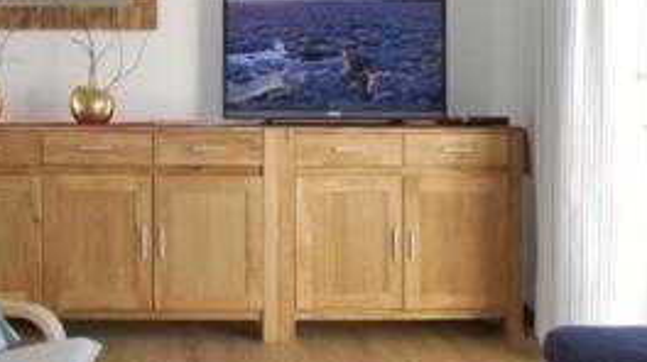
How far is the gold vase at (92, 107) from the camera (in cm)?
422.7
